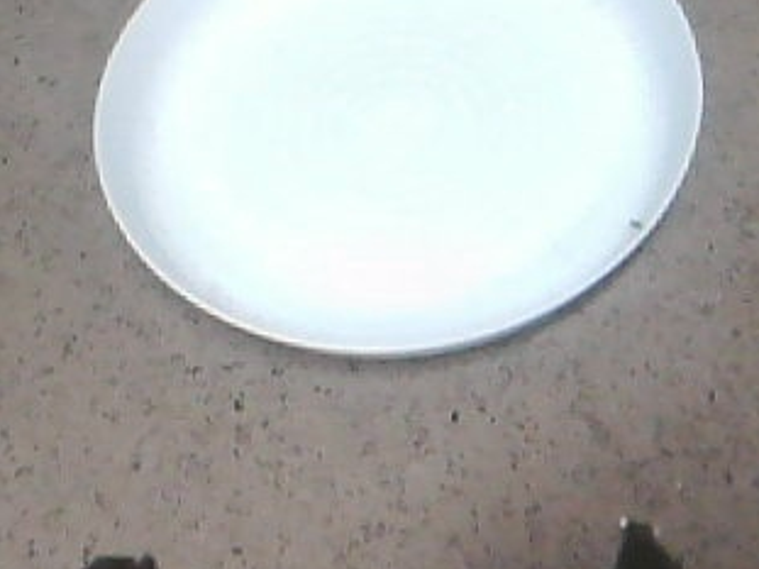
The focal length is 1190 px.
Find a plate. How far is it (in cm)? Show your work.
Position in the image: (399, 113)
Opposite edges: (96, 115), (699, 115)
Span in pixels = 699 - 96 = 603 px
Actual span ~ 18.1 cm
Distance from the camera = focal length * actual span / span in pixels = 1190 * 18.1 / 603 = 35.7 cm
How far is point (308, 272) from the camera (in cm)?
35.2
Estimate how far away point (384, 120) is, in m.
0.38
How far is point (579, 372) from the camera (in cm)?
33.1
